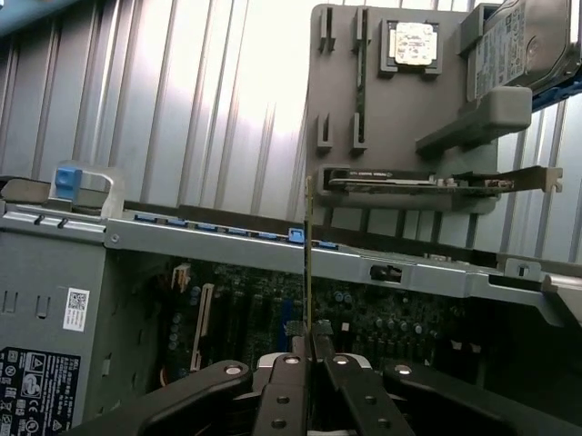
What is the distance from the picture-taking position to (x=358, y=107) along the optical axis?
14.58 inches

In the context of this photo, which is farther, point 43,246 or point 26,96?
point 26,96

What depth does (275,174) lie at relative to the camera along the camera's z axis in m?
0.386

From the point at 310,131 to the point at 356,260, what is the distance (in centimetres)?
20.2

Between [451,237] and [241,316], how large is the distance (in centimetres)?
24.3

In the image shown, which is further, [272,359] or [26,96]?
[26,96]

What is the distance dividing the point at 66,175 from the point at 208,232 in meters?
0.096

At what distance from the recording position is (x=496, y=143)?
1.267 feet

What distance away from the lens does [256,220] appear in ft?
1.212

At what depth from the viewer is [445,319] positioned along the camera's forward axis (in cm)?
37.2

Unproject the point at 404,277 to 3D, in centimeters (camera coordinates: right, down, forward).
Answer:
(7.0, 3.4, 22.1)

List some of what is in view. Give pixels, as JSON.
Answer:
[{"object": "ram", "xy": [309, 263]}]

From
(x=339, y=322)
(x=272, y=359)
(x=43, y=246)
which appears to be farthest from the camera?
(x=339, y=322)

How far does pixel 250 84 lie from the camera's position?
38.6cm

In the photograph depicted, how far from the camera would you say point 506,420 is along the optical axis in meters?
0.077

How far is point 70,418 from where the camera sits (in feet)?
0.724

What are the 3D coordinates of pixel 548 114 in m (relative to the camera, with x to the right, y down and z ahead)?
(0.290, -0.121, 0.397)

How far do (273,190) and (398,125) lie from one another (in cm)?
15.1
